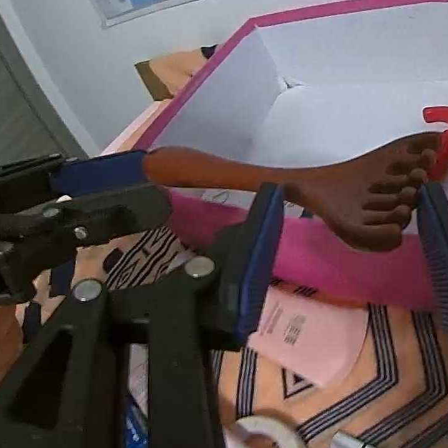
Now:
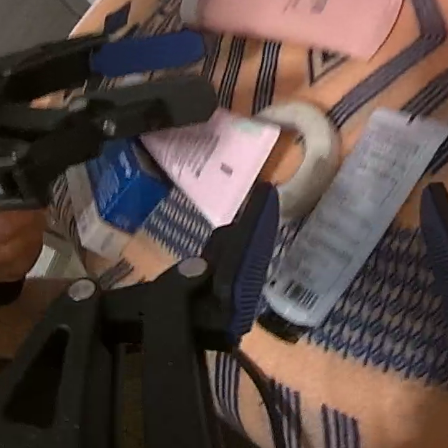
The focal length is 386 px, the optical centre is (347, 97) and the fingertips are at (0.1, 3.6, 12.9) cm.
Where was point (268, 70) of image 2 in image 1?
[247, 379]
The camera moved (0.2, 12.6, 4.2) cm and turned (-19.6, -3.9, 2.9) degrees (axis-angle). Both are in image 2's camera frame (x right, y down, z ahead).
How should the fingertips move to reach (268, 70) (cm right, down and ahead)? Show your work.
Match in image 1: (247, 379)
Lens distortion: too large to triangulate
Estimated depth ~ 22.2 cm
Right of the camera = (x - centre x) * depth / focal length = (268 - 347) * 22.2 / 386 = -4.5 cm
Down from the camera = (y - centre y) * depth / focal length = (70 - 97) * 22.2 / 386 = -1.6 cm
Offset = (right, down, depth) - fingertips = (-4.5, -1.6, 22.2) - (0.1, 3.6, 12.9) = (-4.6, -5.2, 9.3) cm
Between the fingers? no
